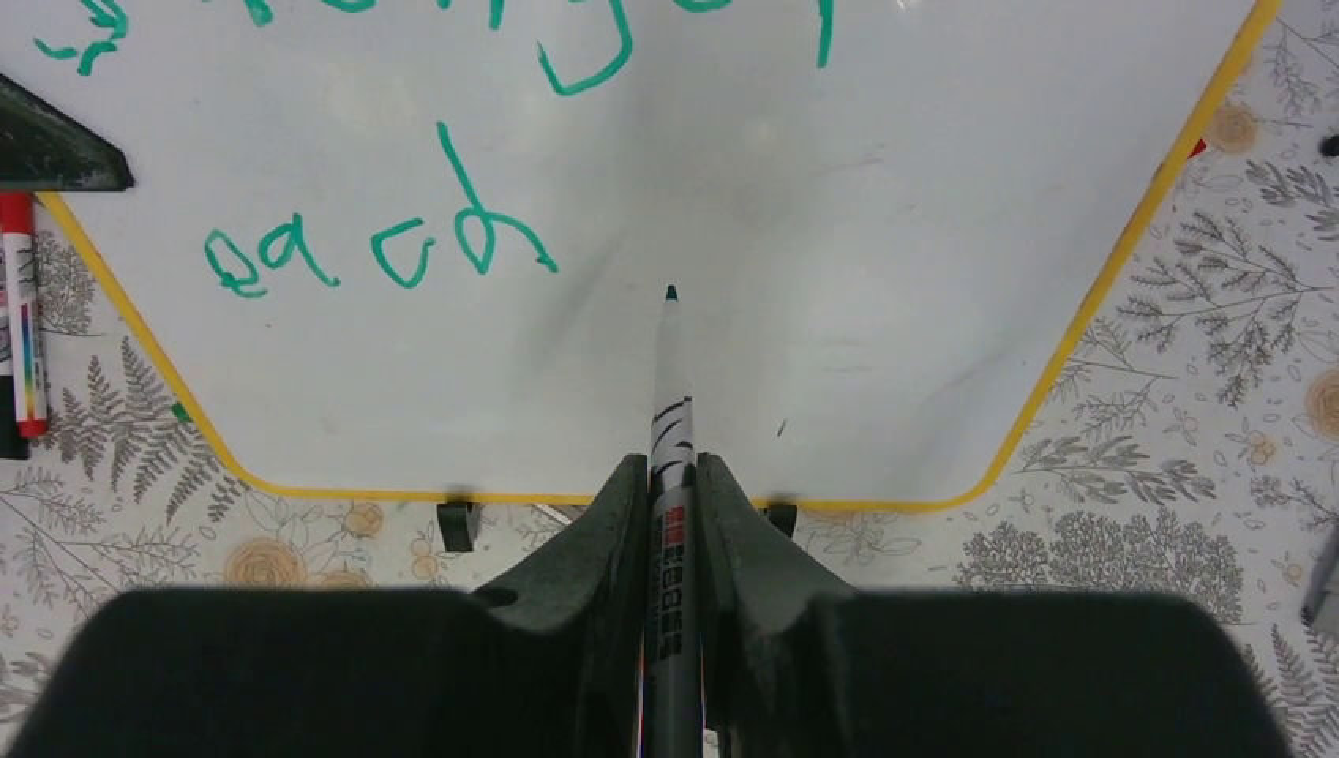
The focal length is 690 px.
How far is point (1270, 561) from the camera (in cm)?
35.7
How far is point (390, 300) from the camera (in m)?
0.243
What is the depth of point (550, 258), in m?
0.233
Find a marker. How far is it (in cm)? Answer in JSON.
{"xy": [671, 687], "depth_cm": 9.8}
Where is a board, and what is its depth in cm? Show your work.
Pixel: (444, 174)
Edges: (82, 253), (1126, 253)
Span in pixels = 1126 - 82 = 1044 px
Physical span ≈ 34.5 cm
Distance = focal length × physical span / span in pixels = 690 × 34.5 / 1044 = 22.8 cm
